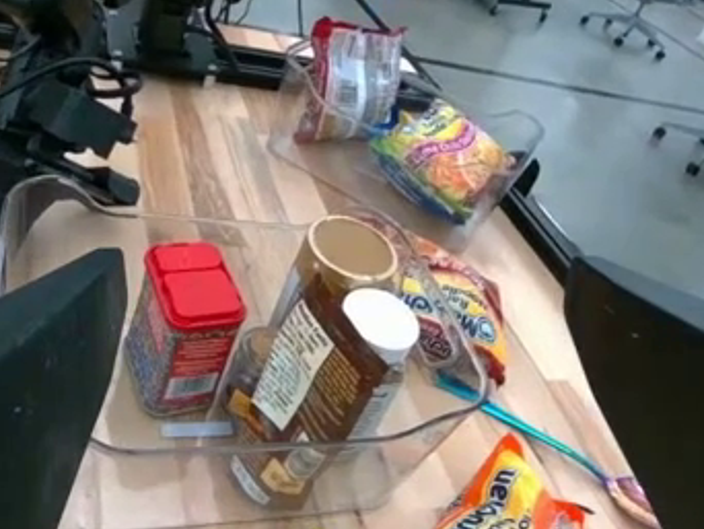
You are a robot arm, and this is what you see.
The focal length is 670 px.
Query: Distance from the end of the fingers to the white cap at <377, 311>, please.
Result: about 27.4 centimetres
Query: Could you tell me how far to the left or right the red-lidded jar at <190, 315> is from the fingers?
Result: 6.4 centimetres left
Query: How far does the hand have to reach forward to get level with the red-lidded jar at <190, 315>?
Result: about 21.6 centimetres
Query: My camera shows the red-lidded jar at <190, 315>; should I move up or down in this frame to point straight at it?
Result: down
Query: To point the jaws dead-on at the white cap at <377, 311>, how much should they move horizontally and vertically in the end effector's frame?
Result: 3.9 centimetres right and 15.0 centimetres down
